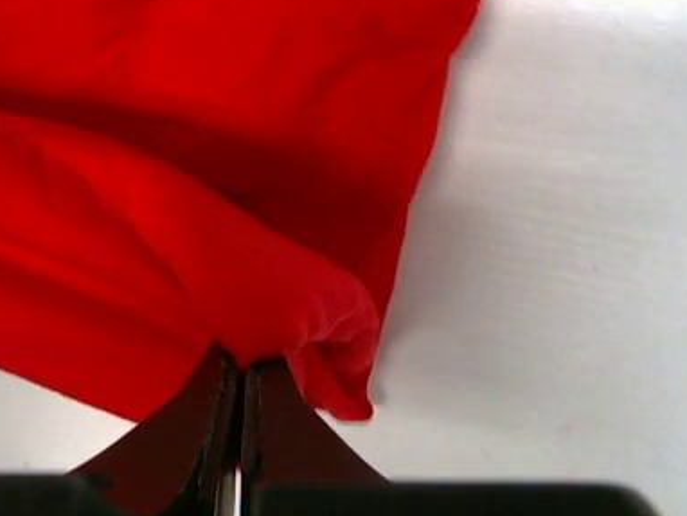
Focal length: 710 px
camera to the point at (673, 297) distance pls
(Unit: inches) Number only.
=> 10.0
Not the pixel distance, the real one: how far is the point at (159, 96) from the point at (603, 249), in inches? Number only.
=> 6.6
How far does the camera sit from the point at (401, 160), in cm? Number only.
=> 24.9
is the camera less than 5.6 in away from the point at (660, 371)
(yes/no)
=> No
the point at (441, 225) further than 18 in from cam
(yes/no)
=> No
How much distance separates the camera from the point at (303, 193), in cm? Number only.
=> 25.7
